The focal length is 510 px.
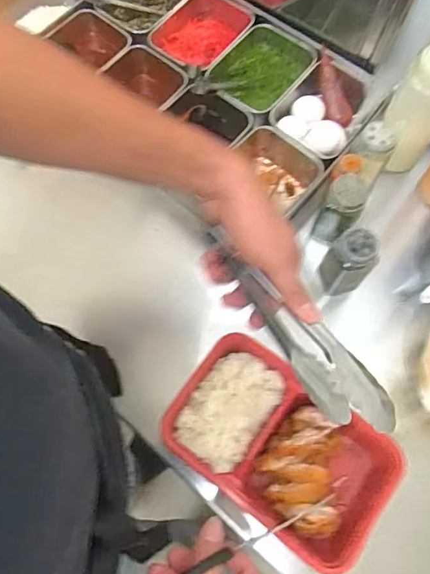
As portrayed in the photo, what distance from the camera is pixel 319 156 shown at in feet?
1.970

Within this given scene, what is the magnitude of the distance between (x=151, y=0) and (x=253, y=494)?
660 millimetres

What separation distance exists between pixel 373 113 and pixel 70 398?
0.514 metres

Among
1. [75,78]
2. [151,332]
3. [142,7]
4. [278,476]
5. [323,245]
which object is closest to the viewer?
[75,78]

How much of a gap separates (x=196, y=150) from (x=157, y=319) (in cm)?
49.6

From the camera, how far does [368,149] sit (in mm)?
562

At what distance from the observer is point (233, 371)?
0.544 metres

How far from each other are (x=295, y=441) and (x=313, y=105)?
0.401 m

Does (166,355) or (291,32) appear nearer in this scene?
(291,32)

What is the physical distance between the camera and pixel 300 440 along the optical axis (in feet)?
1.689

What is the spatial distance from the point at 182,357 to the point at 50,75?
1.880ft

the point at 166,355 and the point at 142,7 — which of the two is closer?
the point at 142,7

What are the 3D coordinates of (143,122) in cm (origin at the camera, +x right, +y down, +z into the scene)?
(-5.0, -11.5, 34.6)

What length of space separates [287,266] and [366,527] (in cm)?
26.8

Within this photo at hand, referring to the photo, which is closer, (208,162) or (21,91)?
(21,91)

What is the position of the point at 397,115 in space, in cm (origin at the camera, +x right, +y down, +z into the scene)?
(20.3, -19.2, 56.4)

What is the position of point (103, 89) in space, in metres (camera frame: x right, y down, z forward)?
(-0.076, -0.134, 0.332)

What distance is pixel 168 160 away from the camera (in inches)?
14.43

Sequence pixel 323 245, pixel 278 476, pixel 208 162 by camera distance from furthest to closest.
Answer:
pixel 323 245 → pixel 278 476 → pixel 208 162

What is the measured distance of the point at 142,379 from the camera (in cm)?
86.9

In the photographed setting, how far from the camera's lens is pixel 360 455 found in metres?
0.541

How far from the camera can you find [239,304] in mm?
455

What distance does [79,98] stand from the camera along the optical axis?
33.4 centimetres
